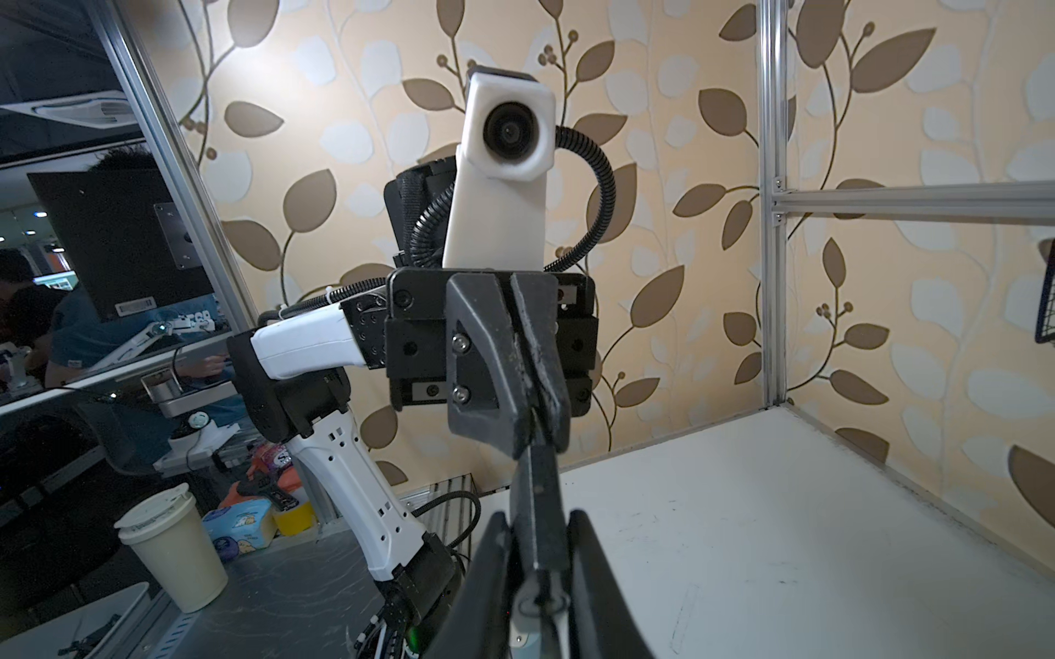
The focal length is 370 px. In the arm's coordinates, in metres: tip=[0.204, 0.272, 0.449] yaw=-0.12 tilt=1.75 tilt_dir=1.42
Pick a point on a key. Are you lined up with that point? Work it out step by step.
Key: pixel (537, 605)
Spot straight below the gripper: (536, 531)
Gap right in the image ~ 0.002 m
Gap up in the image ~ -0.027 m
Image right, in the arm's axes = (cos(yaw), sin(yaw)) = (cos(-0.12), sin(-0.12)) = (0.993, -0.120)
Image up, in the arm's axes = (-sin(yaw), cos(yaw)) = (0.120, 0.993)
Move = gap right * image right + gap up * image up = 0.002 * (0.993, -0.120) + (-0.027) * (0.120, 0.993) = (-0.001, -0.027) m
Target = tip + move = (0.204, 0.272) + (-0.001, -0.027) = (0.203, 0.245) m
Distance to move = sqrt((-0.001)**2 + (-0.027)**2) = 0.027 m
Lined up (within 0.02 m)? 0.027 >= 0.02, so no
